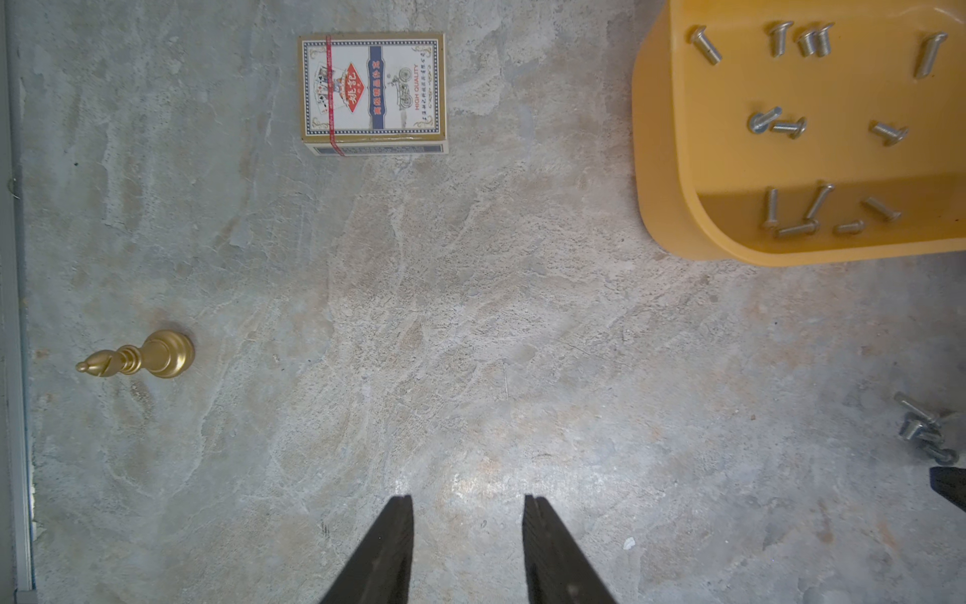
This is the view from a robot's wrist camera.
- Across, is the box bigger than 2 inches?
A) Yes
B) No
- A
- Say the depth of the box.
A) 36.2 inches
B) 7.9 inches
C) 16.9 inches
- B
